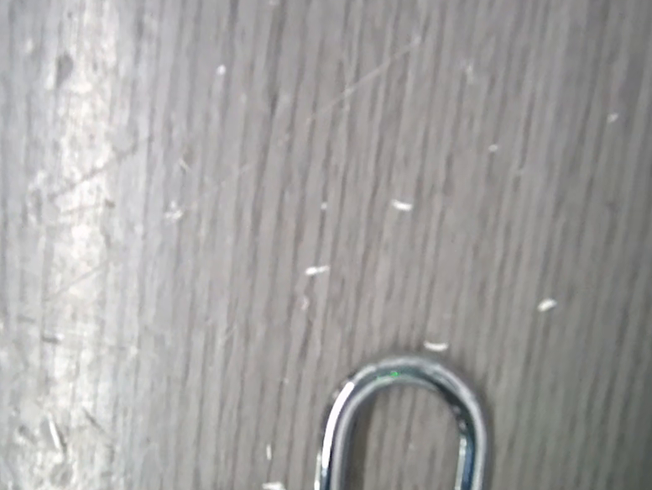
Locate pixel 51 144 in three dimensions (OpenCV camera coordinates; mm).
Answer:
(-47, -16, 93)

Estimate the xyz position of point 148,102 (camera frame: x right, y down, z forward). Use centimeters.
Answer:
(-3.0, -2.1, 9.3)

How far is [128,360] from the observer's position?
9.2 centimetres

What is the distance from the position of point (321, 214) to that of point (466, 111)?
0.085ft

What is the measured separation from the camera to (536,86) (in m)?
0.093

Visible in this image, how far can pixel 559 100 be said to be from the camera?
3.65 inches

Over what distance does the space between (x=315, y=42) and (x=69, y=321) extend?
0.059 meters

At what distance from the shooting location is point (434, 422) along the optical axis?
0.092 meters

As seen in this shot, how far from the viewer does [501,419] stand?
0.092 metres

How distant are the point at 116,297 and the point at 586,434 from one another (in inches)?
3.09

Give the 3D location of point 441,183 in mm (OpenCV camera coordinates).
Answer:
(17, -8, 92)

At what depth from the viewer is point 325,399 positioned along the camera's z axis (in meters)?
0.092

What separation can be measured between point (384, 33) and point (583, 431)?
0.065 meters

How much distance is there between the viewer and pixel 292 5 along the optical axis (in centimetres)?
9.3

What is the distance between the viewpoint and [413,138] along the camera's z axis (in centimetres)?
9.3

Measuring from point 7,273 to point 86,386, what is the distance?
0.023m

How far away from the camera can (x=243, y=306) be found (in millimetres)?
92
